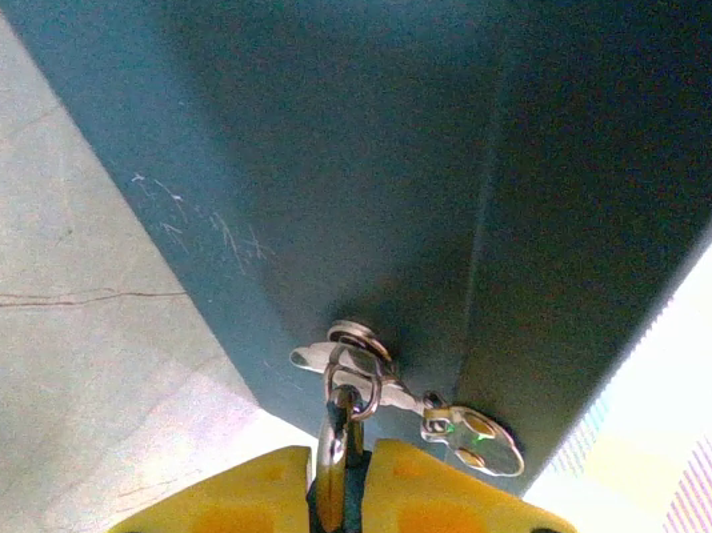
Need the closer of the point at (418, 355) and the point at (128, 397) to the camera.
the point at (418, 355)
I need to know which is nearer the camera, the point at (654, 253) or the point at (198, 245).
the point at (654, 253)
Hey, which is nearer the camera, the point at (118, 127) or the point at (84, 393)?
the point at (118, 127)
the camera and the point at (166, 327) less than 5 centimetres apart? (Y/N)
N
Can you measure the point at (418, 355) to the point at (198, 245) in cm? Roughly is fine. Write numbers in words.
four centimetres
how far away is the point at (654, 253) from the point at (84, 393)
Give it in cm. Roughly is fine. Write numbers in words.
nine centimetres
